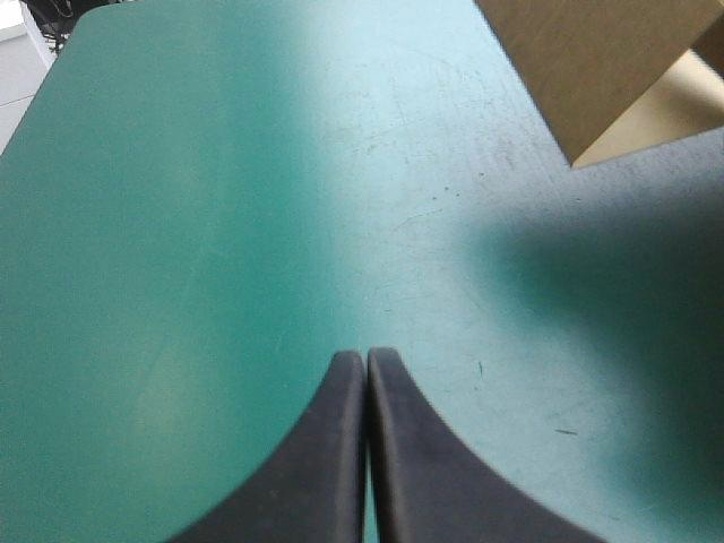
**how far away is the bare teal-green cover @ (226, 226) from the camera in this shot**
Around 14.0 inches.

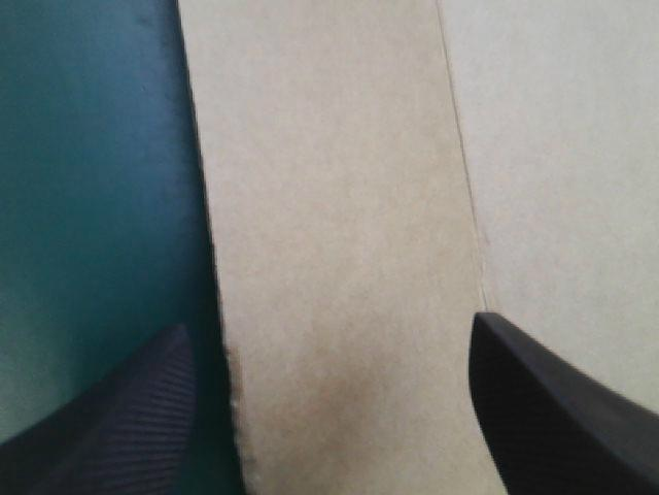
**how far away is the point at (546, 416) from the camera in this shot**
Around 3.3 inches.

